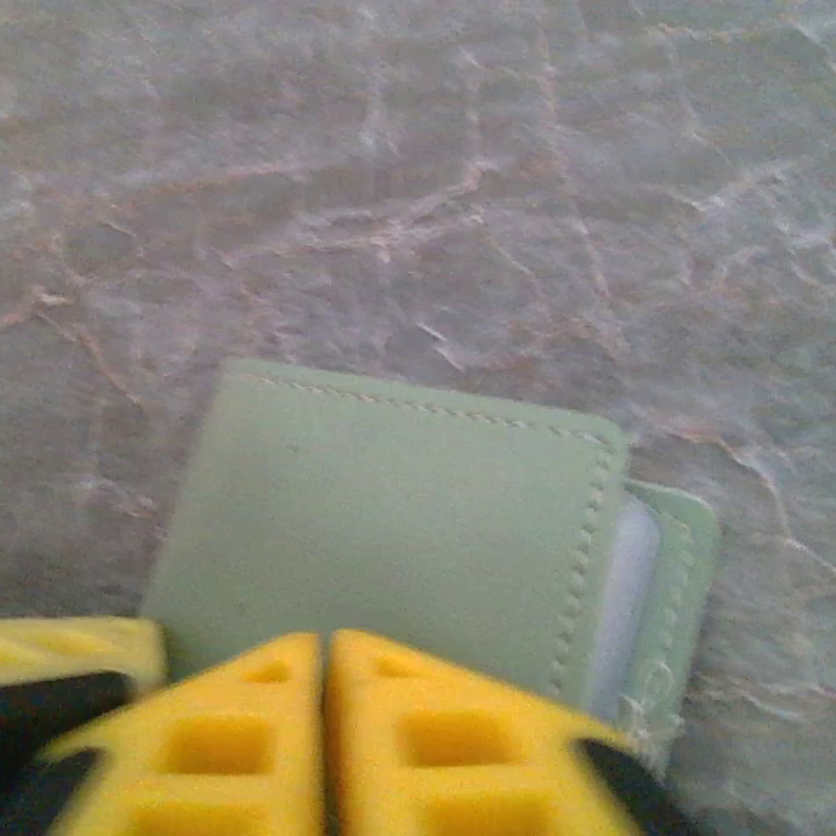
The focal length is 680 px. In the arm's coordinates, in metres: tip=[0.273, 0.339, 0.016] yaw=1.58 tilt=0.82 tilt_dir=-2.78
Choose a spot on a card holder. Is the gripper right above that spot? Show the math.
Card holder: at (394, 523)
Where the gripper would land: (342, 667)
Gap right in the picture ≈ 0.008 m
Gap up in the picture ≈ 0.021 m
Picture right, in the arm's axes = (cos(yaw), sin(yaw)) = (cos(1.58), sin(1.58)) = (-0.009, 1.000)
Picture up, in the arm's axes = (-sin(yaw), cos(yaw)) = (-1.000, -0.009)
Move = gap right × picture right + gap up × picture up = 0.008 × (-0.009, 1.000) + 0.021 × (-1.000, -0.009) = (-0.021, 0.008) m
Target = tip + move = (0.273, 0.339) + (-0.021, 0.008) = (0.252, 0.347) m
Distance to move = √((-0.021)² + 0.008²) = 0.022 m
Lined up (within 0.02 m)? 0.022 ≥ 0.02, so no
